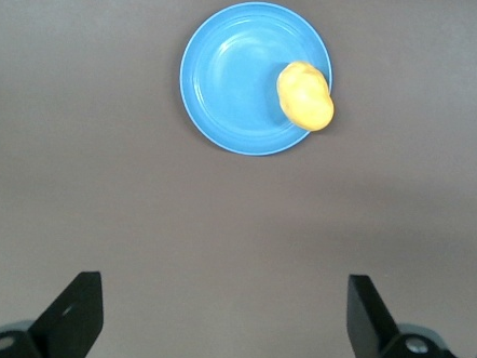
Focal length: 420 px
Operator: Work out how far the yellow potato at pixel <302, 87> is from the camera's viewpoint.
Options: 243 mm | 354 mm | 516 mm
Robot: 516 mm
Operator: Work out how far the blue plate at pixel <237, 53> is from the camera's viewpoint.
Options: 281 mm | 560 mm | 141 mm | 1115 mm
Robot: 560 mm
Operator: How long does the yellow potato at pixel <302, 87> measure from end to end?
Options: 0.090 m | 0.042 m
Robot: 0.090 m
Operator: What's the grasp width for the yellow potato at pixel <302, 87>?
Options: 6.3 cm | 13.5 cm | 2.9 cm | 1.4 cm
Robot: 6.3 cm
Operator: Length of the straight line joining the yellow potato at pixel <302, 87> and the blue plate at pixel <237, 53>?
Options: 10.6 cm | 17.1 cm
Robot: 10.6 cm
